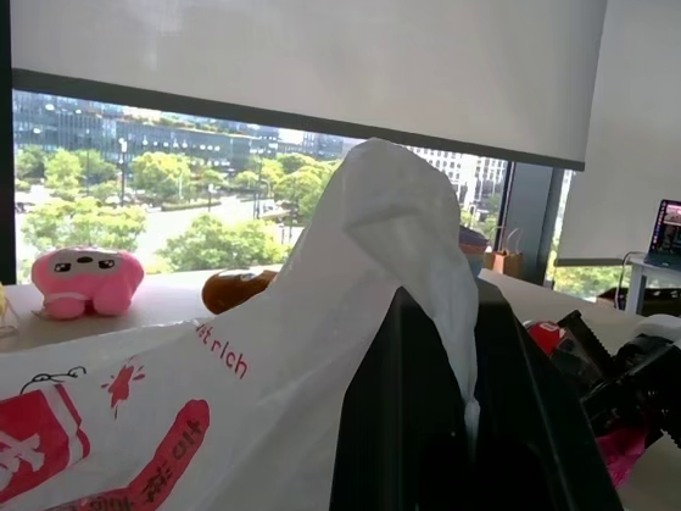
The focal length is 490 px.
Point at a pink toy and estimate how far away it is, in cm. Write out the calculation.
Pixel: (79, 279)
Edge pixels: (87, 248), (87, 310)
Apparent span = 310 - 248 = 62 px
Actual span ~ 6.5 cm
Depth = focal length * actual span / apparent span = 490 * 6.5 / 62 = 51.4 cm
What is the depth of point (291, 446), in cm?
9.6
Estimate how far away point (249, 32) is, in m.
0.84
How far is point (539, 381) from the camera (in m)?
0.06
